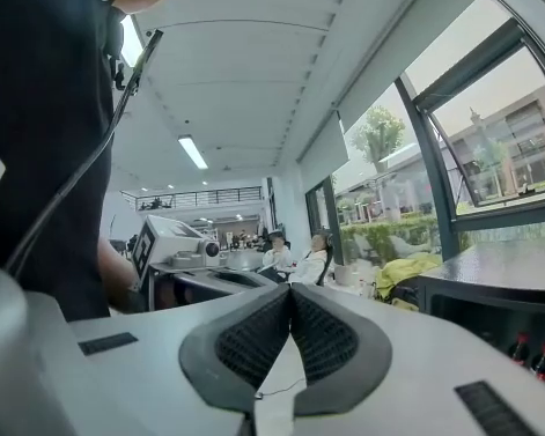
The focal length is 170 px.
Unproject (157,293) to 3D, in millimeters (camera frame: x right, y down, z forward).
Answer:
(-132, 88, 181)

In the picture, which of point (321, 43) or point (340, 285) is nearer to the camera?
point (321, 43)

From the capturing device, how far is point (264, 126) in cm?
256.4

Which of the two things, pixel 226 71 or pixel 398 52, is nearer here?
pixel 398 52

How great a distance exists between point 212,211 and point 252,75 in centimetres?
339.3

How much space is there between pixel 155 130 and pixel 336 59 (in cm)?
254.1

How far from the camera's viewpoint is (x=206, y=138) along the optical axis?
8.766ft

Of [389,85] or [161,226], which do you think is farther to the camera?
[389,85]

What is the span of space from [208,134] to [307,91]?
1683 millimetres

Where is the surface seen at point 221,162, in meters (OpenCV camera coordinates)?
(-1.108, -1.171, 3.584)

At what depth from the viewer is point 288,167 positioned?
3412mm

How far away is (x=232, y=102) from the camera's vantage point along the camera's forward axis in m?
1.944

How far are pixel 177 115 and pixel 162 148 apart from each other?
940 millimetres

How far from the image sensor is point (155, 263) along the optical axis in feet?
0.630

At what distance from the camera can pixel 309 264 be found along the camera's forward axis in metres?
1.768

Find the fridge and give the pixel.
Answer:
(530, 295)

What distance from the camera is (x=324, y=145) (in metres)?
2.148

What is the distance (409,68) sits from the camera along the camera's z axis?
754 mm
